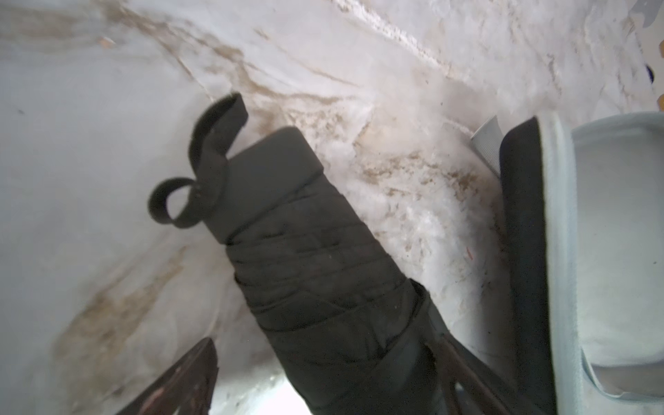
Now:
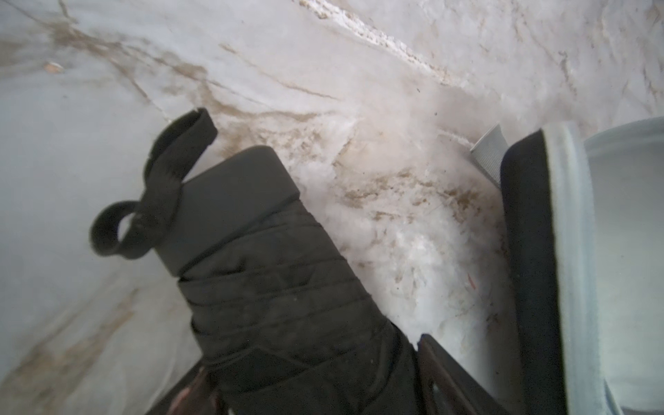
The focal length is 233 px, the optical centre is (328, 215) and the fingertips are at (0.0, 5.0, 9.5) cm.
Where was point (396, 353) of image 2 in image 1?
[418, 302]
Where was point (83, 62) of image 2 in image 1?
[133, 39]
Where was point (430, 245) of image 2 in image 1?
[435, 219]
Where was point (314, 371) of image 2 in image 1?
[350, 313]
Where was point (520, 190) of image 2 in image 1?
[518, 165]
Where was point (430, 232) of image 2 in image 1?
[435, 208]
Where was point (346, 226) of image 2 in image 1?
[364, 199]
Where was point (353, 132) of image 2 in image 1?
[371, 116]
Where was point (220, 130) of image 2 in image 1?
[255, 109]
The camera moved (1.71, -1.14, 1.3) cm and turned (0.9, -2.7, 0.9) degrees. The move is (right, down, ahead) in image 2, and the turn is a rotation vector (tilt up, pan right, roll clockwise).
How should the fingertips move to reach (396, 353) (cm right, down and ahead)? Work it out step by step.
Same point in image 1: (418, 302)
Lens distortion: small
Without the rotation = (418, 302) rotated by (-0.9, 2.7, -0.9) degrees = (433, 306)
Shift in y = 306 - 353 = -47 px
Pixels from centre = 306 - 215 = 91 px
Depth = (focal length * move down - pixels from centre * move ahead) / shift = (233 * (-1.14) - 91 * 1.3) / (-47) = (-265.62 - 118.3) / (-47) = -383.92 / (-47) = 8.2 cm
Right of the camera ~ 2.4 cm
Down from the camera ~ 4.5 cm
From the fingertips = (right, down, depth) - fingertips = (2.4, 4.5, 8.2) - (0.0, 5.0, 9.5) = (2.4, -0.5, -1.3) cm
Between the fingers? maybe
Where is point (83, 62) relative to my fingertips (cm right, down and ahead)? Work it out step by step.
Same point in image 1: (133, 39)
Lens distortion: small
Without the rotation = (133, 39) rotated by (-0.9, 2.7, -0.9) degrees = (150, 54)
Shift in x = 150 - 83 = 67 px
Pixels from centre = 150 - 328 = -178 px
Depth = (focal length * move right - pixels from centre * move ahead) / shift = (233 * 1.71 - (-178) * 1.3) / 67 = (398.43 - (-231.4)) / 67 = 629.83 / 67 = 9.4 cm
Right of the camera ~ -9.9 cm
Down from the camera ~ -5.8 cm
From the fingertips = (right, down, depth) - fingertips = (-9.9, -5.8, 9.4) - (0.0, 5.0, 9.5) = (-9.9, -10.8, -0.1) cm
Between the fingers? no
